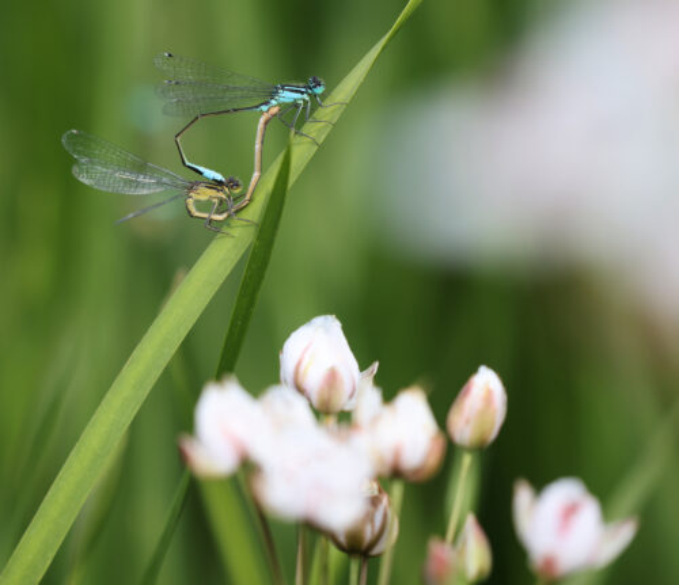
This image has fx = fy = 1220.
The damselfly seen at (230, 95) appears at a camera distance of 18.9 centimetres.
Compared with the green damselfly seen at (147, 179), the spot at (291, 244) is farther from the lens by 6.2 centimetres.
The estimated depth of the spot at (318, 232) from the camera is 23.4 centimetres.
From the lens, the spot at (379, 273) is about 25.1 centimetres away.
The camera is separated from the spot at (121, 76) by 22.8 centimetres.
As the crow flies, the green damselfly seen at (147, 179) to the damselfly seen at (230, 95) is 2.6 centimetres.
